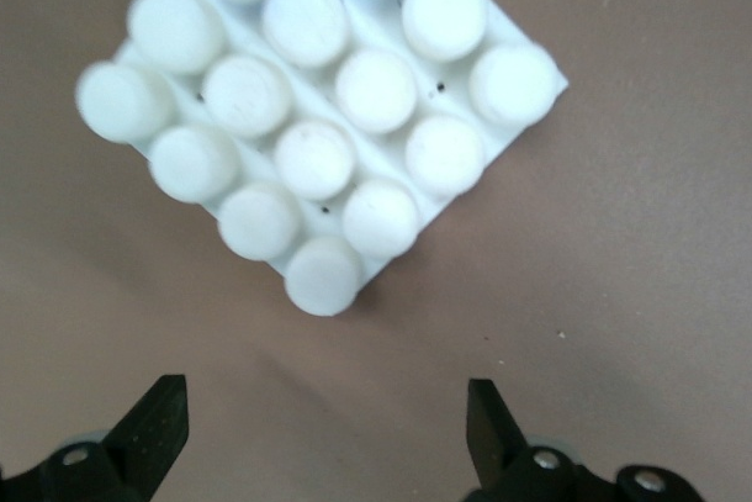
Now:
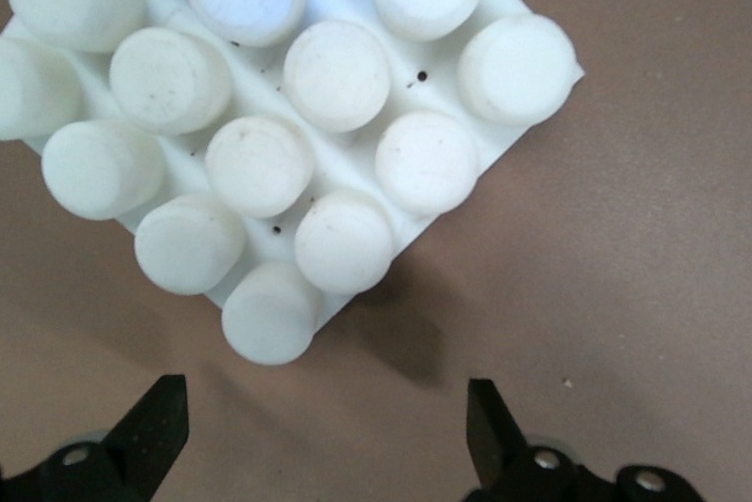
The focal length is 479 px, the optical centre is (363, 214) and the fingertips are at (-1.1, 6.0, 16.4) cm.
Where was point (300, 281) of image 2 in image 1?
[346, 249]
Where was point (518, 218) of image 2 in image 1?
[518, 199]
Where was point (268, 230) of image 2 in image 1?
[319, 210]
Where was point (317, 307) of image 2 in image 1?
[360, 269]
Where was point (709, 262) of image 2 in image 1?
[675, 233]
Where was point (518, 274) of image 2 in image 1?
[519, 244]
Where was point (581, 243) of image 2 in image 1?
[570, 219]
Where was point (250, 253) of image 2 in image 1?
[305, 229]
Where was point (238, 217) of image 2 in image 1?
[297, 200]
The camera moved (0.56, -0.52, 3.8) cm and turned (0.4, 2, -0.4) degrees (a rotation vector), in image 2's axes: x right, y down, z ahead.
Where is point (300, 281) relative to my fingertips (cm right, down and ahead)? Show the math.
In image 1: (346, 249)
Lens distortion: small
Corrected for the turn = (346, 249) rotated by (-0.4, -2, 0.4) degrees = (329, 252)
Parallax in x = 329 - 300 = 29 px
Pixels from centre = 329 - 363 = -34 px
Depth = (focal length * move right - pixels from centre * move ahead) / parallax = (479 * 0.56 - (-34) * 3.8) / 29 = (268.24 - (-129.2)) / 29 = 397.44 / 29 = 13.7 cm
Right of the camera = (x - centre x) * depth / focal length = (300 - 363) * 13.7 / 479 = -1.8 cm
Down from the camera = (y - centre y) * depth / focal length = (281 - 214) * 13.7 / 479 = 1.9 cm
From the fingertips = (right, down, depth) - fingertips = (-1.8, 1.9, 13.7) - (-1.1, 6.0, 16.4) = (-0.7, -4.1, -2.7) cm
Between the fingers? no
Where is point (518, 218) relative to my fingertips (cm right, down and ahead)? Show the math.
In image 1: (518, 199)
Lens distortion: small
Corrected for the turn = (518, 199) rotated by (-0.4, -2, 0.4) degrees = (500, 204)
Parallax in x = 500 - 518 = -18 px
Pixels from centre = 500 - 363 = 137 px
Depth = (focal length * move right - pixels from centre * move ahead) / parallax = (479 * 0.56 - 137 * 3.8) / (-18) = (268.24 - 520.6) / (-18) = -252.36 / (-18) = 14.0 cm
Right of the camera = (x - centre x) * depth / focal length = (518 - 363) * 14.0 / 479 = 4.5 cm
Down from the camera = (y - centre y) * depth / focal length = (218 - 214) * 14.0 / 479 = 0.1 cm
From the fingertips = (right, down, depth) - fingertips = (4.5, 0.1, 14.0) - (-1.1, 6.0, 16.4) = (5.6, -5.9, -2.4) cm
Between the fingers? no
